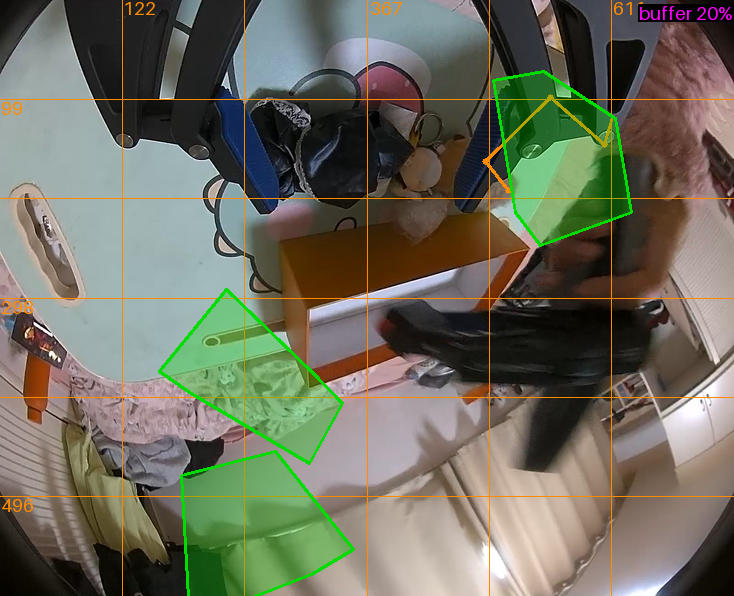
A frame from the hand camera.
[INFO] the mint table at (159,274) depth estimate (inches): 7
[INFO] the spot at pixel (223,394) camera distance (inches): 28
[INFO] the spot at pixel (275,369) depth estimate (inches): 22
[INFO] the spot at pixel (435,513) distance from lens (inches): 42
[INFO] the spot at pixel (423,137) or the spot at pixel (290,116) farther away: spot at pixel (423,137)
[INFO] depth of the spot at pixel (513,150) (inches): 3
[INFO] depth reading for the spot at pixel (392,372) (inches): 55
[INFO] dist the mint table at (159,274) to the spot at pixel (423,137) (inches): 9
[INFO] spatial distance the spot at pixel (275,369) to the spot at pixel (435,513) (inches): 49
